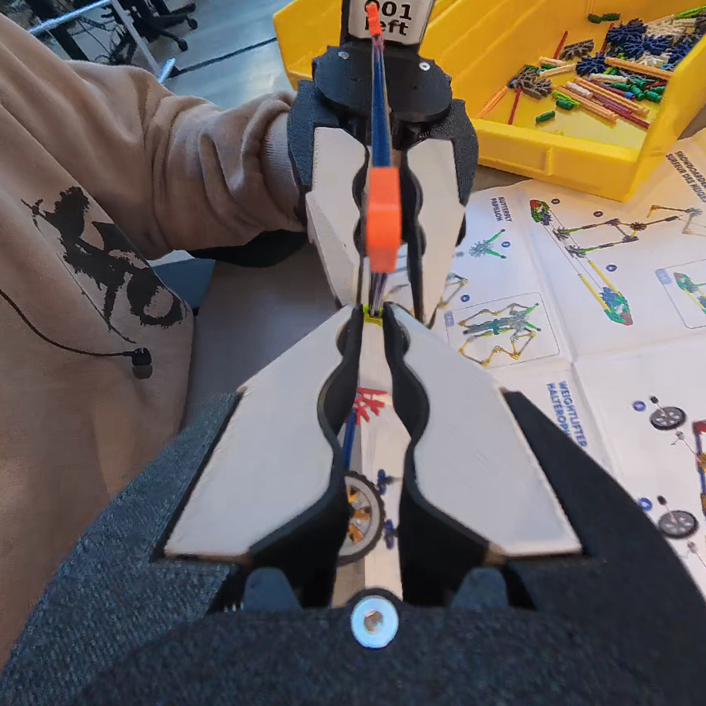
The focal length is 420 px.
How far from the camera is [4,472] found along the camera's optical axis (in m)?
0.230

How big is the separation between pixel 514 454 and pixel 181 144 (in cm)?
37.4

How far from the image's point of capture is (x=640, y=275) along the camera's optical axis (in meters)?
0.277

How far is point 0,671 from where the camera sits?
8.12 inches

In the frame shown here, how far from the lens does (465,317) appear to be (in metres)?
0.308

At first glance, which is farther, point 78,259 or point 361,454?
point 78,259

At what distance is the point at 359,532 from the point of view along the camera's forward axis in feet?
0.830

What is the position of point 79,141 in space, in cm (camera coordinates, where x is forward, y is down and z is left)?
(32.9, -15.8, 20.3)

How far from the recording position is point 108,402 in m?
0.300

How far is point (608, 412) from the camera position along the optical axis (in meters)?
0.239

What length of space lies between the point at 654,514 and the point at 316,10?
0.615m

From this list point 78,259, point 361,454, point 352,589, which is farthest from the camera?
point 78,259

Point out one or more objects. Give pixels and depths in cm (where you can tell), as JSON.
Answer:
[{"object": "large printed instruction sheet", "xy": [692, 337], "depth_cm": 24.4}, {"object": "orange block", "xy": [383, 223], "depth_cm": 10.6}, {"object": "wheel", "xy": [358, 521]}, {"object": "red connector", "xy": [372, 407], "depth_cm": 29.5}]

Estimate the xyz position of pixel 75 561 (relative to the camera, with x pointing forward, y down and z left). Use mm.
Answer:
(65, 31, 40)

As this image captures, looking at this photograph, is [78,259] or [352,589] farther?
[78,259]

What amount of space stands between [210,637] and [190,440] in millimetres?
40

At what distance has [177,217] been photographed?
378mm

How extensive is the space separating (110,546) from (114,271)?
1.042ft
